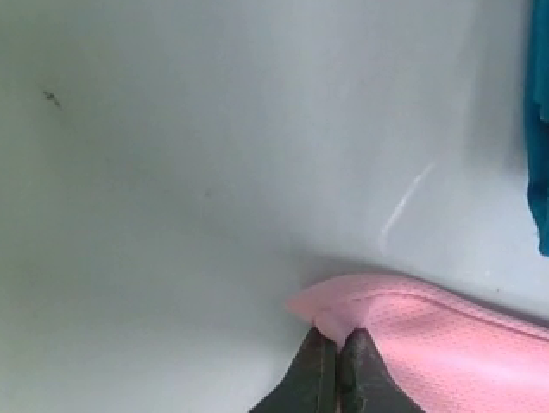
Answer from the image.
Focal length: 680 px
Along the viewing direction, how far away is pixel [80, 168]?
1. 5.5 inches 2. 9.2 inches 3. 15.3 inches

1

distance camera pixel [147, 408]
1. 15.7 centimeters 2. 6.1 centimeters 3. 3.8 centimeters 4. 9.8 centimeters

1

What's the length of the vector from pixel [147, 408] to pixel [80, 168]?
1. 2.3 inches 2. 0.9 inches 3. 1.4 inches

1

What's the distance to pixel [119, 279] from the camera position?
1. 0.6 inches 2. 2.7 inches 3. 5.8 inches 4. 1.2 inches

3

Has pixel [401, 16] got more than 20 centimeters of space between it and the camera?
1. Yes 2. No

2

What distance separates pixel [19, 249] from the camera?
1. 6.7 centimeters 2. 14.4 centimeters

2

